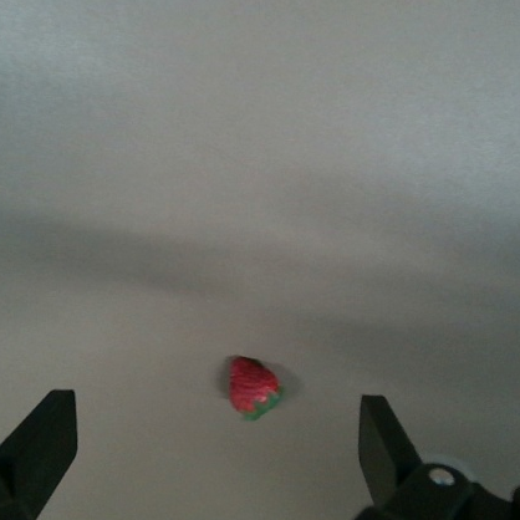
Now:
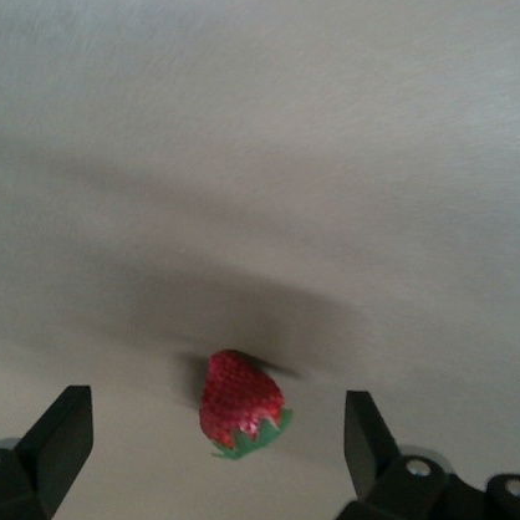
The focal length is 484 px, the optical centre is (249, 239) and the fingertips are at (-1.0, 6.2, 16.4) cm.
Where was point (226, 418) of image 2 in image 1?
[246, 394]
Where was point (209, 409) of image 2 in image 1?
[235, 394]
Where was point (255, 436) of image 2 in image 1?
[265, 403]
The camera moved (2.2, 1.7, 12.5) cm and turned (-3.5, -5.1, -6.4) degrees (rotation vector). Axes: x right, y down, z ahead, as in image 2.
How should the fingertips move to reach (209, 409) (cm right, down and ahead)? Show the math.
Match in image 1: (235, 394)
Lens distortion: small
Without the rotation = (235, 394) rotated by (3.5, 5.1, 6.4) degrees = (263, 362)
Disparity in x = 263 - 209 = 54 px
Pixels from centre = 263 - 249 = 14 px
Depth = (focal length · move right - pixels from centre · move ahead) / disparity = (484 · 2.2 - 14 · 12.5) / 54 = (1064.8 - 175) / 54 = 889.8 / 54 = 16.5 cm
Right of the camera = (x - centre x) · depth / focal length = (209 - 249) · 16.5 / 484 = -1.4 cm
Down from the camera = (y - centre y) · depth / focal length = (409 - 239) · 16.5 / 484 = 5.8 cm
Offset = (right, down, depth) - fingertips = (-1.4, 5.8, 16.5) - (-1.0, 6.2, 16.4) = (-0.4, -0.4, 0.1) cm
Between the fingers? yes
